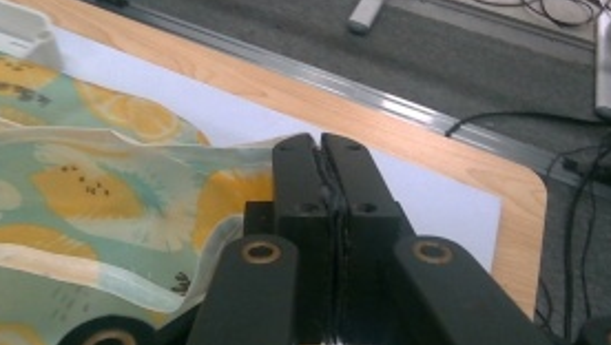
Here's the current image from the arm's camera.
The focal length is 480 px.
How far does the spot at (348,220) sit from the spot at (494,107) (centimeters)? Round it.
144 cm

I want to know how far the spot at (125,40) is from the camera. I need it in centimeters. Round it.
48 cm

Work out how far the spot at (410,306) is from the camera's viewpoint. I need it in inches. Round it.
3 in

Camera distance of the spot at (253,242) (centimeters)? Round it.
7 cm

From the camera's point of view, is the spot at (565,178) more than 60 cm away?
Yes

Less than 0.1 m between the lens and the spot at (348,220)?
Yes

